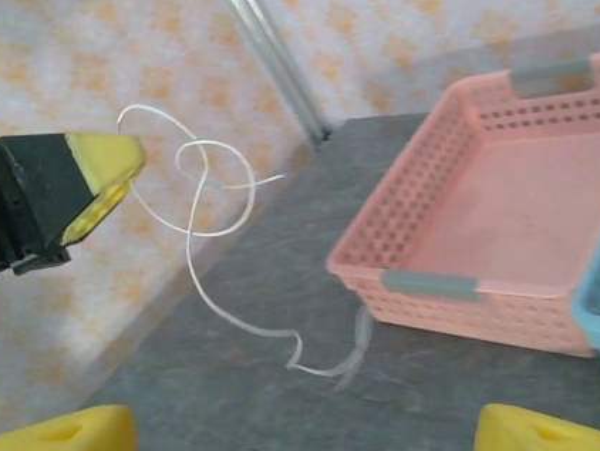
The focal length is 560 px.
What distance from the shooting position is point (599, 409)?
351mm

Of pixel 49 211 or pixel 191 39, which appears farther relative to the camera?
pixel 191 39

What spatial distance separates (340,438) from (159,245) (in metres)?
0.450

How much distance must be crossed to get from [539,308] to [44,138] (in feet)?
1.022

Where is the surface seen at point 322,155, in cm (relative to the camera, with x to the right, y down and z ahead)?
(3.4, -10.6, 84.4)

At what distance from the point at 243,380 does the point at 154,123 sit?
40.0 centimetres

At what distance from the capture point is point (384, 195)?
52.4 centimetres

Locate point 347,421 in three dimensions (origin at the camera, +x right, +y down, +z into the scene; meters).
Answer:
(0.038, 0.157, 0.445)

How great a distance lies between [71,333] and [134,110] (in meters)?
0.307

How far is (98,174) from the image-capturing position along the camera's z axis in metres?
0.283

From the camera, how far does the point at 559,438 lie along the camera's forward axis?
7.7cm

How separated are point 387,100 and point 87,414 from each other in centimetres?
77.7

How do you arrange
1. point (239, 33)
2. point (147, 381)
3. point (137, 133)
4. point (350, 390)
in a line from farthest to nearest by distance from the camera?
point (239, 33)
point (137, 133)
point (147, 381)
point (350, 390)

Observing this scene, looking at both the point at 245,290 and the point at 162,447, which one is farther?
the point at 245,290

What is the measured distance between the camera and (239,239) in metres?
0.773

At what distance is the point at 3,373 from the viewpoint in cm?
67.5

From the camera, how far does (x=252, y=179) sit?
2.902ft

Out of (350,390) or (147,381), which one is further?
(147,381)

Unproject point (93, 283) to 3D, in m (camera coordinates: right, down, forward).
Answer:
(-0.274, 0.077, 0.738)

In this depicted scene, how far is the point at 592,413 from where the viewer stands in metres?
0.352

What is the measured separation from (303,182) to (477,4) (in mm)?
328

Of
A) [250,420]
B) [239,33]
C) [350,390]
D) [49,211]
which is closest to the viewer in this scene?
[49,211]

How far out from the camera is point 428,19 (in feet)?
2.212
